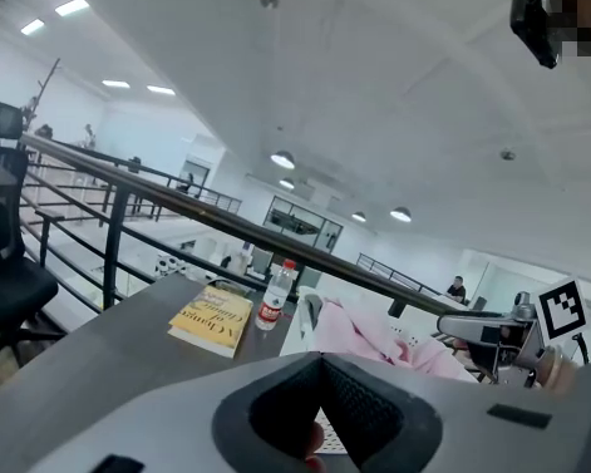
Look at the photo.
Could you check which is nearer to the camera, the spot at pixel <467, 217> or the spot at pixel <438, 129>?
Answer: Should be the spot at pixel <438, 129>.
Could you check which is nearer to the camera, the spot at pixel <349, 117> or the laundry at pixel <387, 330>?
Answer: Should be the laundry at pixel <387, 330>.
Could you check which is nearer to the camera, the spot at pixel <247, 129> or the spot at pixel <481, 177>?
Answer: Should be the spot at pixel <481, 177>.
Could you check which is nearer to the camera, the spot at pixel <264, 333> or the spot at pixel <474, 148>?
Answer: Should be the spot at pixel <264, 333>.
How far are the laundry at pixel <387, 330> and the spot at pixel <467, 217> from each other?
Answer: Looks like 4.99 metres.
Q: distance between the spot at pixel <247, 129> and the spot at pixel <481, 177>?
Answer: I get 5.29 metres.
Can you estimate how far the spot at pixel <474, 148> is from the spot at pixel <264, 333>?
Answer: Somewhere around 4.11 metres.
